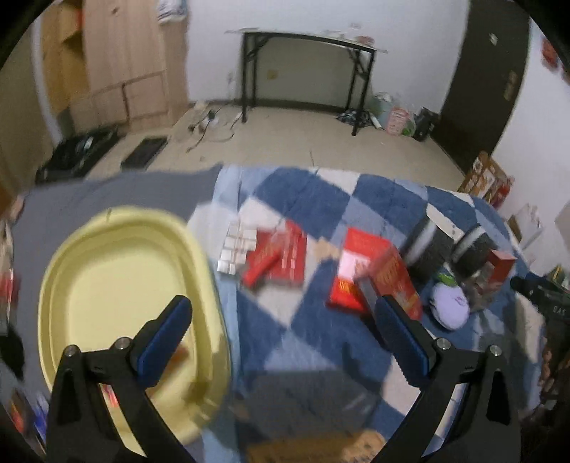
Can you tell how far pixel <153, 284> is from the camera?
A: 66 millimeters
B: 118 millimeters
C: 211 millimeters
C: 211 millimeters

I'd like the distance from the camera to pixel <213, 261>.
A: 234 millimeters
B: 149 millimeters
A: 234 millimeters

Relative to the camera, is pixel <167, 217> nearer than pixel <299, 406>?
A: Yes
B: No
B: No

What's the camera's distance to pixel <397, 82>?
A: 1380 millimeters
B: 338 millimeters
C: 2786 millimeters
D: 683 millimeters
A: 1380 millimeters

